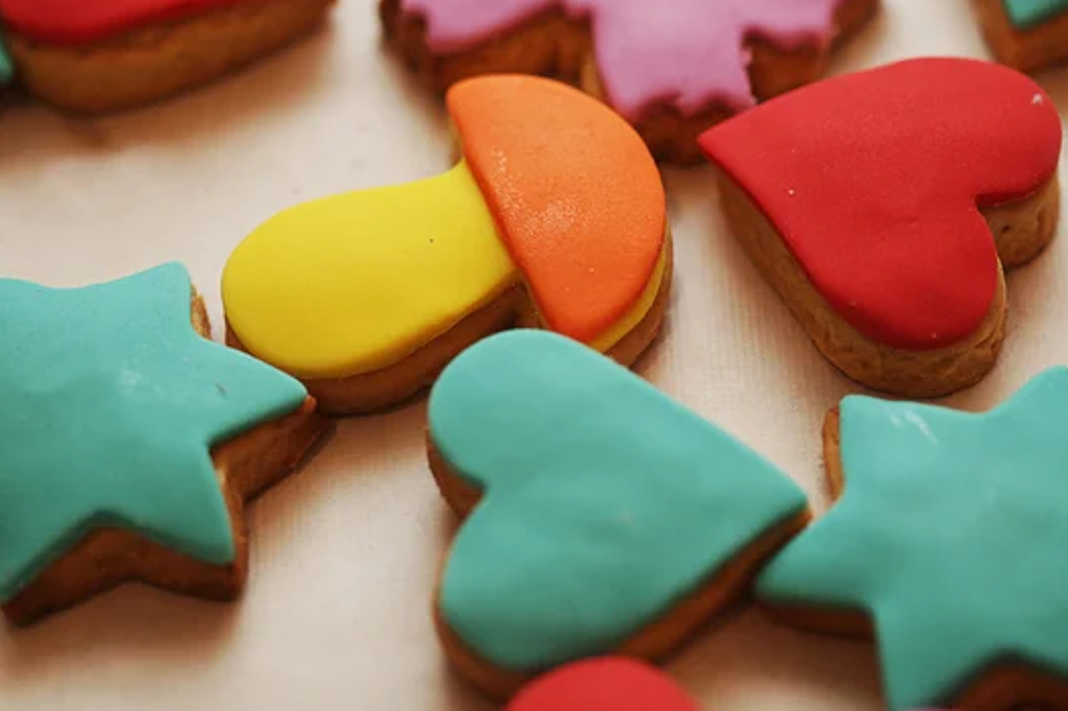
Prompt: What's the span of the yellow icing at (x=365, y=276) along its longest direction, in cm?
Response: It measures roughly 4.1 cm.

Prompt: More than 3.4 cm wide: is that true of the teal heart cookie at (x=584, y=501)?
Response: yes

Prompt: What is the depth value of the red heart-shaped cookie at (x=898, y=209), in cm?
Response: Roughly 32.1 cm.

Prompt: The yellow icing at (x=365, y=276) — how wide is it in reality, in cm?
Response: It measures about 2.6 cm.

